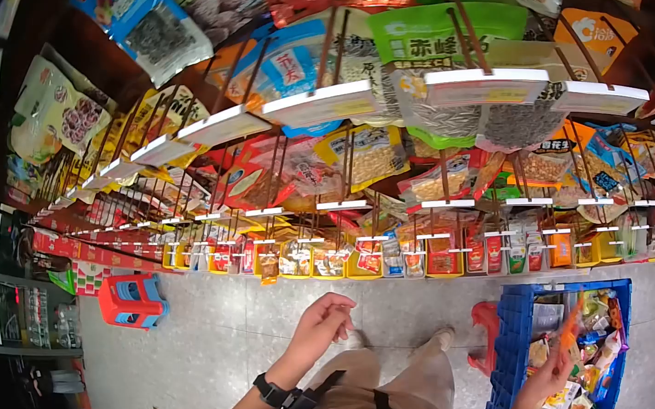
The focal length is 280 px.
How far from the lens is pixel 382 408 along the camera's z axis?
1.345 ft

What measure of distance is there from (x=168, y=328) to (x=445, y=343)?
7.449 ft

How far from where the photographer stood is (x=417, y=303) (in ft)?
4.493

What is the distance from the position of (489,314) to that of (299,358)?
1.137m

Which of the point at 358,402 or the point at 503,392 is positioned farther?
the point at 503,392

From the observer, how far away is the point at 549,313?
688 millimetres

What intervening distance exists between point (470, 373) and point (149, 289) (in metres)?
2.477

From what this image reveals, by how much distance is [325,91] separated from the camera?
0.182 meters

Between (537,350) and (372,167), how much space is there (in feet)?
2.429

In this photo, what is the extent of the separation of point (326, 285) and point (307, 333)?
4.264 ft

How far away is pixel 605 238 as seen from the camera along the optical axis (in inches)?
35.16

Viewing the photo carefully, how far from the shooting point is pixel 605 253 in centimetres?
87.0

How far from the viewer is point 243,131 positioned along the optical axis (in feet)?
0.825

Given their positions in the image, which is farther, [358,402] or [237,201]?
[237,201]

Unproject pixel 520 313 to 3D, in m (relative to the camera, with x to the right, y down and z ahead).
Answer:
(0.532, 0.300, 0.615)

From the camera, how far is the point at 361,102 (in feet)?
0.637

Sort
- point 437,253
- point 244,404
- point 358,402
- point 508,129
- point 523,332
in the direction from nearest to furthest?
point 508,129 → point 244,404 → point 358,402 → point 523,332 → point 437,253

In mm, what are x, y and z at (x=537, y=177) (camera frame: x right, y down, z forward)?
(505, -80, 553)

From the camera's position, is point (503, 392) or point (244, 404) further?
point (503, 392)

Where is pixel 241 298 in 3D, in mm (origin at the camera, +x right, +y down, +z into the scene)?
(-610, 630, 1831)

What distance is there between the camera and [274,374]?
363 millimetres

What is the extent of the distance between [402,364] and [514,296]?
93.3 cm

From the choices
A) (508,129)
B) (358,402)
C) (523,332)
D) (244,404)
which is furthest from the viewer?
(523,332)
